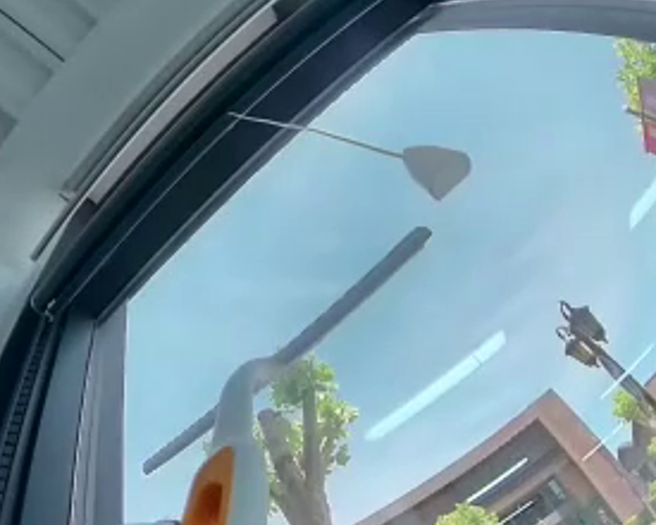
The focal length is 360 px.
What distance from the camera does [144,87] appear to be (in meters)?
1.027

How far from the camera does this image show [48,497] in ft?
0.742

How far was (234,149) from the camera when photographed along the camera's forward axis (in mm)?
495

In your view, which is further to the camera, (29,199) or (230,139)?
(29,199)

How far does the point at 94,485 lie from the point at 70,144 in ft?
3.688

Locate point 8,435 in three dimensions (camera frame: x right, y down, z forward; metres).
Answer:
(-0.326, 0.168, 0.246)

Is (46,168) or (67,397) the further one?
(46,168)

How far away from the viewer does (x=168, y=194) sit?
47.0cm

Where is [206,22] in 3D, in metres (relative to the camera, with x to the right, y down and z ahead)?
(-0.328, -0.769, 1.039)

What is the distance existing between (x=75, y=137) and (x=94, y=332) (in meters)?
0.854

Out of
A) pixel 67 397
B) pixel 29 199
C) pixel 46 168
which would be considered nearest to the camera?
pixel 67 397

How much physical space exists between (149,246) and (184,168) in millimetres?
138

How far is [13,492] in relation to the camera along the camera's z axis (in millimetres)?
201

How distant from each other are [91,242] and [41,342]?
16.8cm

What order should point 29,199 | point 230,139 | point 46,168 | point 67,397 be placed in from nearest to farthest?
point 67,397 → point 230,139 → point 29,199 → point 46,168

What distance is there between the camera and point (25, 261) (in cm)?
56.9

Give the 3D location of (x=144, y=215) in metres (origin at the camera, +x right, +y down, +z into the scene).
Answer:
(-0.249, -0.074, 0.466)

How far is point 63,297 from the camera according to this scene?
457 mm

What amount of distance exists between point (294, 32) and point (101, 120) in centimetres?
86.2

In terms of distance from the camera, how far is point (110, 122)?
3.339ft

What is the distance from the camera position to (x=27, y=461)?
239 mm

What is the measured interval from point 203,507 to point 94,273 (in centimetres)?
50.0

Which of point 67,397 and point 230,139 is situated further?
point 230,139
